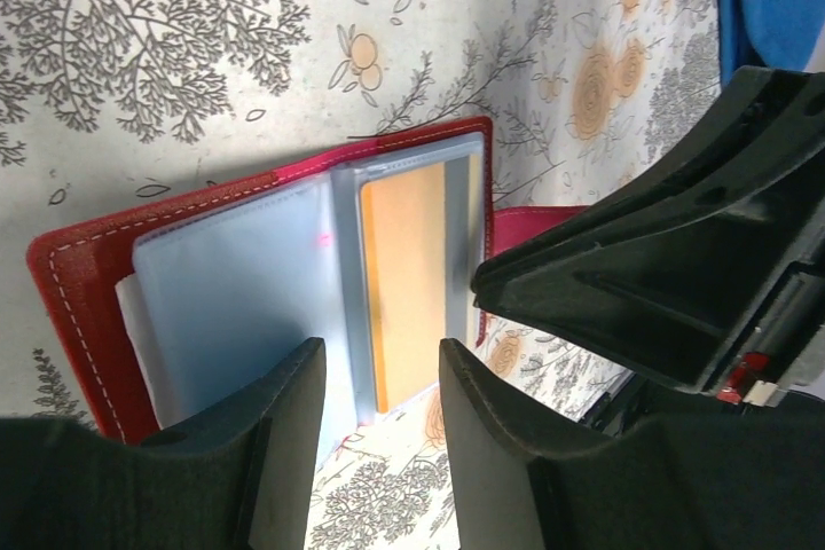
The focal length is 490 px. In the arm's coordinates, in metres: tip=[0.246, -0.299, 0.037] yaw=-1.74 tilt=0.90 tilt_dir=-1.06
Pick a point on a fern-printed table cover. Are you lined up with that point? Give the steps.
Fern-printed table cover: pixel (93, 105)
Going straight down, the gripper lands at: (346, 324)
Error right in the image ≈ -0.059 m
Error up in the image ≈ 0.068 m
Image right, in the arm's axes = (cos(yaw), sin(yaw)) = (cos(-1.74), sin(-1.74)) = (-0.168, -0.986)
Image up, in the arm's axes = (-sin(yaw), cos(yaw)) = (0.986, -0.168)
Move = error right · image right + error up · image up = -0.059 · (-0.168, -0.986) + 0.068 · (0.986, -0.168) = (0.077, 0.047) m
Target = tip + move = (0.246, -0.299) + (0.077, 0.047) = (0.323, -0.252) m
Distance to move = √(0.077² + 0.047²) = 0.090 m
Lined up (within 0.02 m)? 0.090 ≥ 0.02, so no
